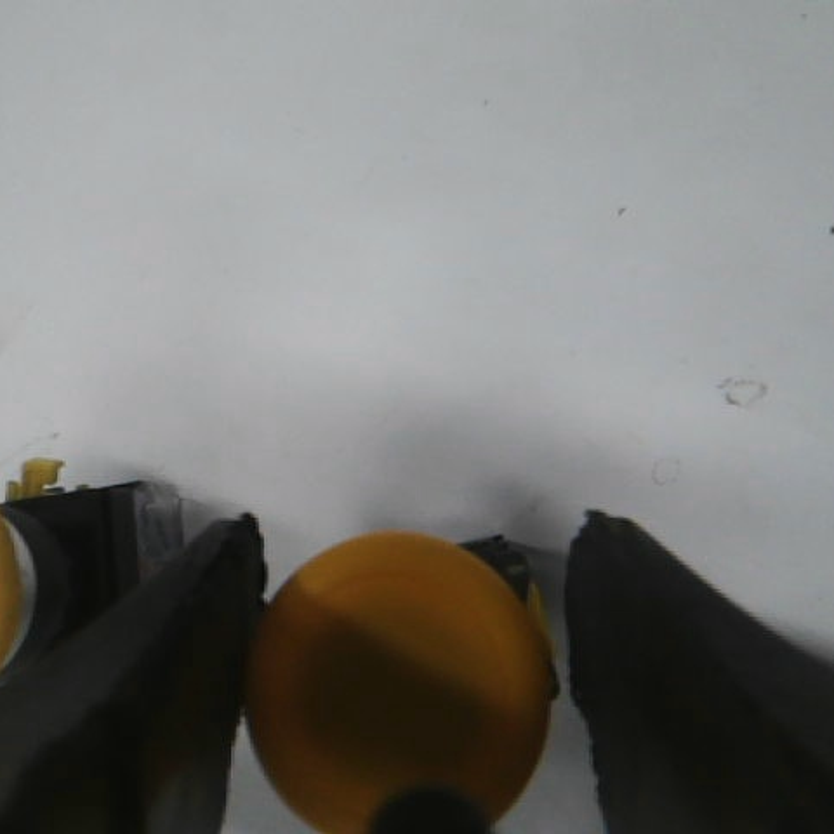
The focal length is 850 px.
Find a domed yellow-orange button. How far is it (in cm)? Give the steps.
Pixel: (395, 681)
Endpoints: (247, 691), (554, 670)
Size in pixels = √((554 - 247)² + (691 - 670)²) = 308 px
Actual size ≈ 3.9 cm
Depth = focal length × actual size / size in pixels = 850 × 3.9 / 308 = 10.8 cm
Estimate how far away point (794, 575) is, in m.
0.17
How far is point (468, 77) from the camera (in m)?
0.20
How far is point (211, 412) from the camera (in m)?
0.19
